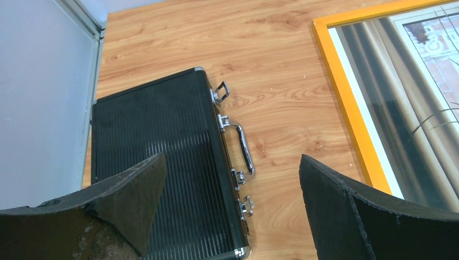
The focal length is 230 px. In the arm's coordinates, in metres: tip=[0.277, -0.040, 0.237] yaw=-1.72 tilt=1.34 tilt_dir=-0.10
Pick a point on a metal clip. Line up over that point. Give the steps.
Metal clip: pixel (247, 205)
Where the gripper would land: (258, 207)
Error right in the picture ~ -0.011 m
Error up in the picture ~ -0.004 m
Picture right, in the arm's axes = (cos(yaw), sin(yaw)) = (cos(-1.72), sin(-1.72)) = (-0.149, -0.989)
Picture up, in the arm's axes = (-sin(yaw), cos(yaw)) = (0.989, -0.149)
Move = error right * picture right + error up * picture up = -0.011 * (-0.149, -0.989) + (-0.004) * (0.989, -0.149) = (-0.002, 0.011) m
New position = tip + move = (0.277, -0.040) + (-0.002, 0.011) = (0.275, -0.029) m
Distance to move = sqrt((-0.002)**2 + 0.011**2) = 0.011 m
Lined up before the move (within 0.02 m)? 0.011 < 0.02, so yes
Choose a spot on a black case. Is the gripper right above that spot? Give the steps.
Black case: pixel (159, 117)
Where the gripper would land: (258, 207)
Error right in the picture ~ -0.143 m
Error up in the picture ~ 0.127 m
Picture right, in the arm's axes = (cos(yaw), sin(yaw)) = (cos(-1.72), sin(-1.72)) = (-0.149, -0.989)
Picture up, in the arm's axes = (-sin(yaw), cos(yaw)) = (0.989, -0.149)
Move = error right * picture right + error up * picture up = -0.143 * (-0.149, -0.989) + 0.127 * (0.989, -0.149) = (0.147, 0.123) m
New position = tip + move = (0.277, -0.040) + (0.147, 0.123) = (0.424, 0.083) m
Distance to move = sqrt(0.147**2 + 0.123**2) = 0.192 m
Lined up (within 0.02 m)? 0.192 >= 0.02, so no
